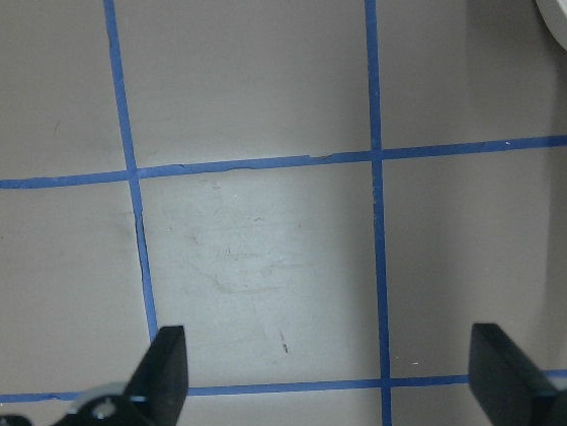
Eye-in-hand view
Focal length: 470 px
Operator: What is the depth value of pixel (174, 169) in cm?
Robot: Maybe 46.9 centimeters.
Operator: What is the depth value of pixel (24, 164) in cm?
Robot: Maybe 47.8 centimeters.
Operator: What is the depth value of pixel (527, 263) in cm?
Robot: Maybe 46.0 centimeters.
